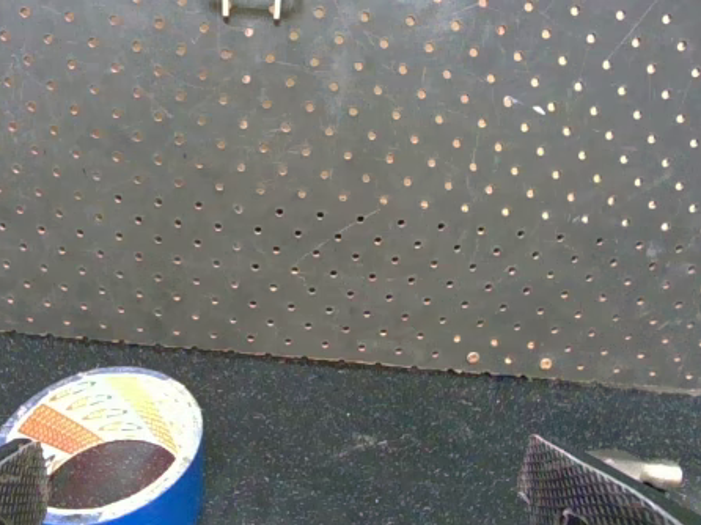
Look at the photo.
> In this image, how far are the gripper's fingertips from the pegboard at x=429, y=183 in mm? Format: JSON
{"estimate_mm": 252}
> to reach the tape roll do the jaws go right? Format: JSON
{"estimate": false}
